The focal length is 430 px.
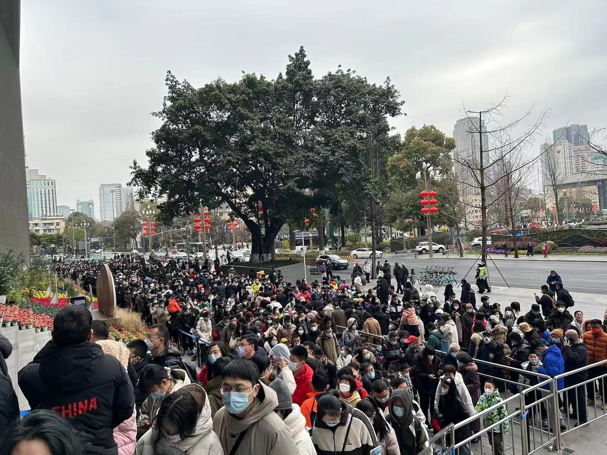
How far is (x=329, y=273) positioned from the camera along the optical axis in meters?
27.1

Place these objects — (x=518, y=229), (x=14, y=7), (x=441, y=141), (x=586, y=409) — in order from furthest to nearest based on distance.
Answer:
(x=441, y=141) > (x=518, y=229) > (x=14, y=7) > (x=586, y=409)

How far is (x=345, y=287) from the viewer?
14.0 meters

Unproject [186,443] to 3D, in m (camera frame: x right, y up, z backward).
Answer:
(-0.71, -1.32, -2.59)

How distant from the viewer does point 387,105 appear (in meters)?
30.8

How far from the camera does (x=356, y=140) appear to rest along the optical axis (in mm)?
27844

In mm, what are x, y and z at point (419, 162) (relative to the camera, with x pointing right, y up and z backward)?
(16209, 9141, -59531)

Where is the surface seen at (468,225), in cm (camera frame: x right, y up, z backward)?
(2867, 37, -7388)

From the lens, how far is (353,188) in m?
28.5

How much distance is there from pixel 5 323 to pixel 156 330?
30.4 ft

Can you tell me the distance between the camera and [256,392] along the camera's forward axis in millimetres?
2713

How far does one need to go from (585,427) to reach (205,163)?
26171mm

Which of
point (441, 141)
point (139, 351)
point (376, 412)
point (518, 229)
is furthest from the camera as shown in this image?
point (441, 141)

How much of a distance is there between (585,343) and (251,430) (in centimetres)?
706

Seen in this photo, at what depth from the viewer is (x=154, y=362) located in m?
4.96

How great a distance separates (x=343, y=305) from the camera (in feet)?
38.8

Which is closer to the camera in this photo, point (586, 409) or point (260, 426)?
point (260, 426)

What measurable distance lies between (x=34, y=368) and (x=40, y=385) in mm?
191

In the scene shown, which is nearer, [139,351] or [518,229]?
[139,351]

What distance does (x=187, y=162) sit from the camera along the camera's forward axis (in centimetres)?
2933

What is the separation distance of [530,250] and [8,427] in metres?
40.1

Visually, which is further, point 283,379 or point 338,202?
point 338,202

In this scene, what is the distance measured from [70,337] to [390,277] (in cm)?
1835
